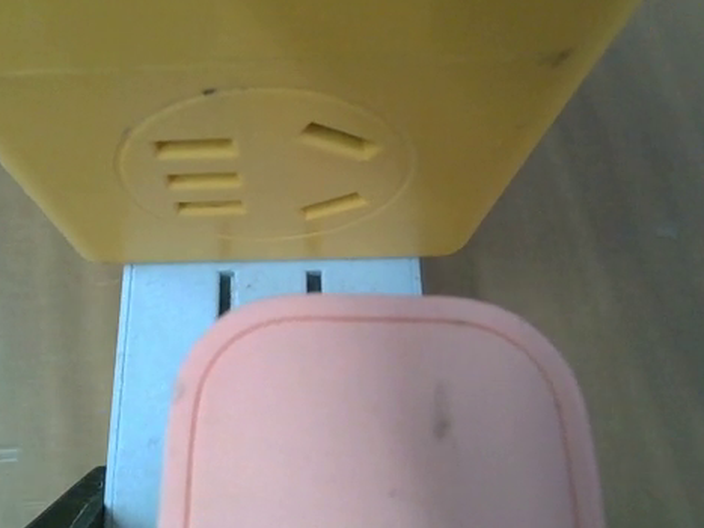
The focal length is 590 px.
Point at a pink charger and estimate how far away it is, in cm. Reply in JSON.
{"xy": [382, 480], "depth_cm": 5.5}
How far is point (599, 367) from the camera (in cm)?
11.1
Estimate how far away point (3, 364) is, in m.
0.110
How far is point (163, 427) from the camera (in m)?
0.080
